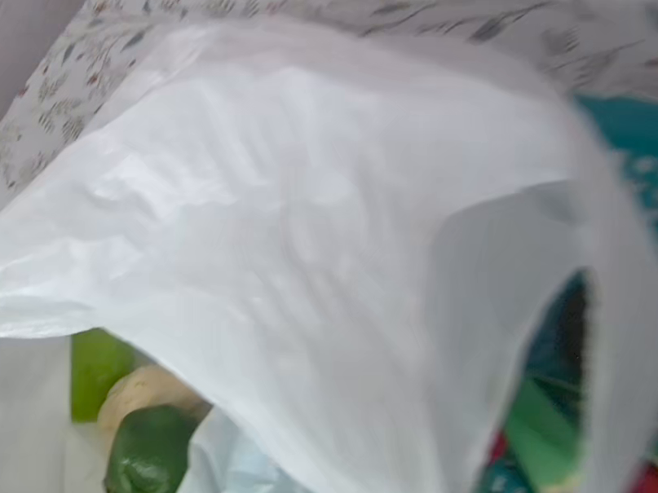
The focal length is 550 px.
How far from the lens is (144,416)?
0.288m

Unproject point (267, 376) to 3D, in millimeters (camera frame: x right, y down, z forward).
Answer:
(-19, 36, 164)

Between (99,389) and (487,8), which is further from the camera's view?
(487,8)

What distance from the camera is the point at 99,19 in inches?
23.56

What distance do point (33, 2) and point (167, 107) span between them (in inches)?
23.85

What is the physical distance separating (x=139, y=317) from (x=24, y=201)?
67 mm

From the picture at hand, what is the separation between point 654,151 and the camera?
0.293m

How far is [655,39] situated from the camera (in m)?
0.424

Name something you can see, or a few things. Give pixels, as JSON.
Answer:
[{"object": "pale yellowish pear", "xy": [156, 395]}, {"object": "lime-green ball", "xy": [99, 363]}]

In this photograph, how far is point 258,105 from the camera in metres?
0.182

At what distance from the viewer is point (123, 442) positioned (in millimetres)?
277

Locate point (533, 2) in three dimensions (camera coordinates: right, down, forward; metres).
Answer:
(0.141, -0.169, 0.458)

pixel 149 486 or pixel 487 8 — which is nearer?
pixel 149 486

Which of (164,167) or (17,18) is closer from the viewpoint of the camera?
(164,167)

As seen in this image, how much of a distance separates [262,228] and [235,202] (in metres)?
0.013

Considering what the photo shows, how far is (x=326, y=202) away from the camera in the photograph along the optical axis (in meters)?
0.178

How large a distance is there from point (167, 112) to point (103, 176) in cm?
3.3

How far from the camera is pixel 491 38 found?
455mm
